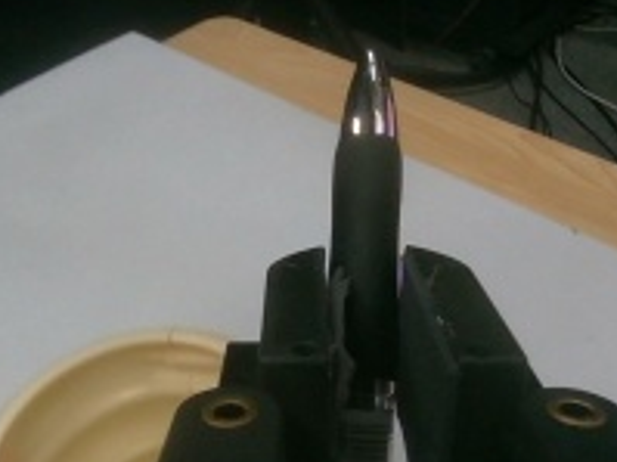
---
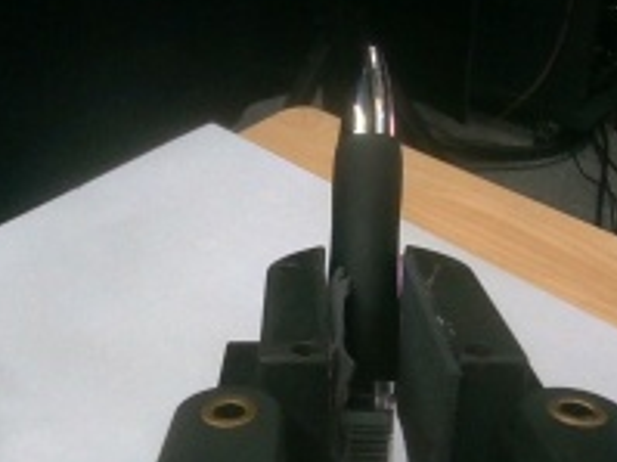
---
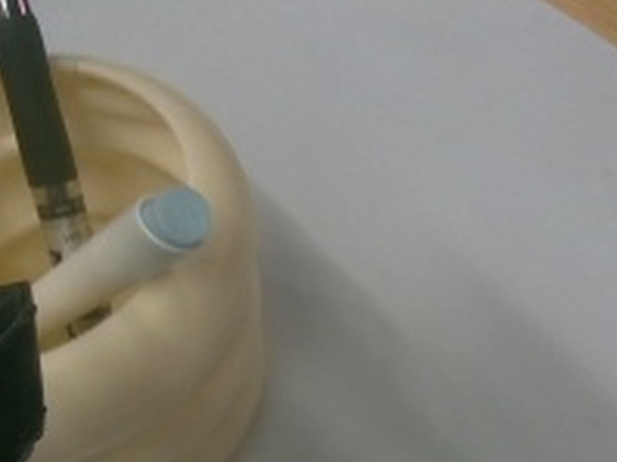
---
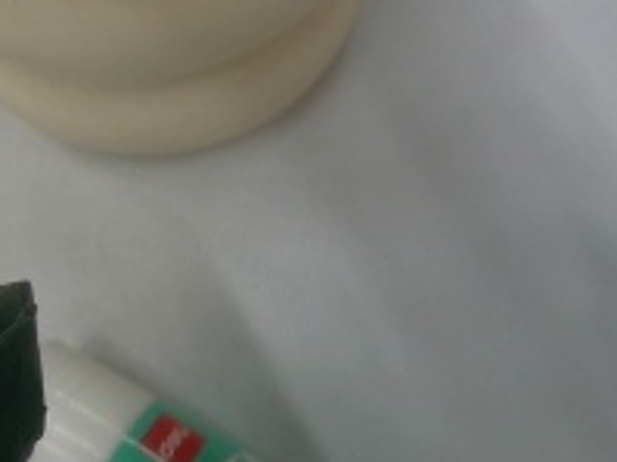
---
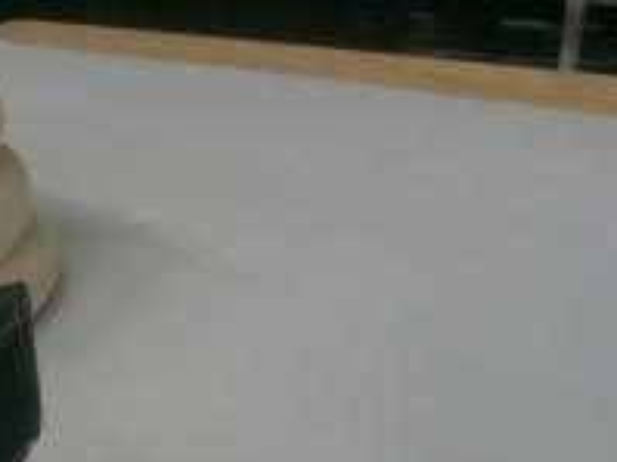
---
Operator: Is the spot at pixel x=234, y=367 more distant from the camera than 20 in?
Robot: no
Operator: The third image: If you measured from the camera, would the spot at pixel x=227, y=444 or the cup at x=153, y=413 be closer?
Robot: It's the cup at x=153, y=413.
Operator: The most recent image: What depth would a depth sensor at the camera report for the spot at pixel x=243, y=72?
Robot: Around 18.5 in.
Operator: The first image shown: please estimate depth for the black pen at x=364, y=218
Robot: 3.9 in, roughly.
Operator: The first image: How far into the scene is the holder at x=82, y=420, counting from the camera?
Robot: Depth: 8.0 in.
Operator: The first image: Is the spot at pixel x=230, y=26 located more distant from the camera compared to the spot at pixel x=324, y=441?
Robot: yes
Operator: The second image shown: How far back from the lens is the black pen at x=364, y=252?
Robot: 3.9 in, roughly.
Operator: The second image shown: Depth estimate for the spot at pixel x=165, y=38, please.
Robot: 32.3 in or so.
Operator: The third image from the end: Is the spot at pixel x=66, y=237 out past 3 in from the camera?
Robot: yes
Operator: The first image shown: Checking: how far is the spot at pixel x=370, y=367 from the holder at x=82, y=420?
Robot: About 5.5 in apart.
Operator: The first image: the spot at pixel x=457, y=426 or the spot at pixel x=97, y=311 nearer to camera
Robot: The spot at pixel x=457, y=426, by the look of it.
